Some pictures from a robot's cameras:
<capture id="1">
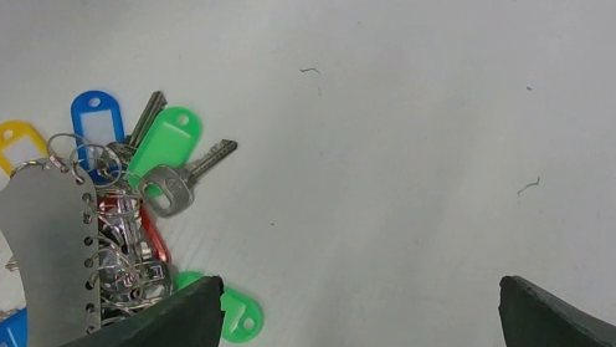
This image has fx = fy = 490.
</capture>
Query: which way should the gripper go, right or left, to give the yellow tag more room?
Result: Right
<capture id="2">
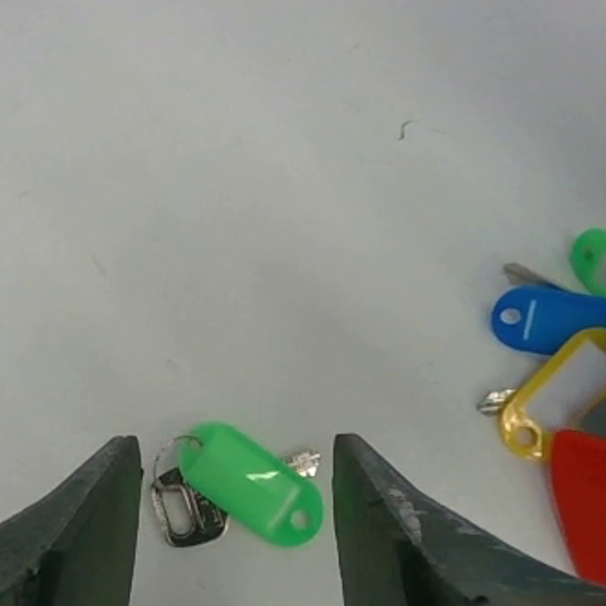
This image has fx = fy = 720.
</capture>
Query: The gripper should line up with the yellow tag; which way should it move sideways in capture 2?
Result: Right
